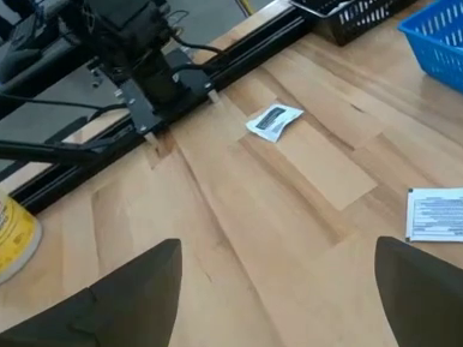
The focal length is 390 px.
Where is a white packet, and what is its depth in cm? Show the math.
Location: (268, 124)
Opposite edges: (258, 135), (285, 105)
Size in pixels = √((285 - 258)² + (135 - 105)²) = 40 px
True size ≈ 5.0 cm
Distance = focal length · true size / size in pixels = 390 · 5.0 / 40 = 48.8 cm
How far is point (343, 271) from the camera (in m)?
0.29
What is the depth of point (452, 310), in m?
0.07
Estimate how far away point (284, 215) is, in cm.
35.1
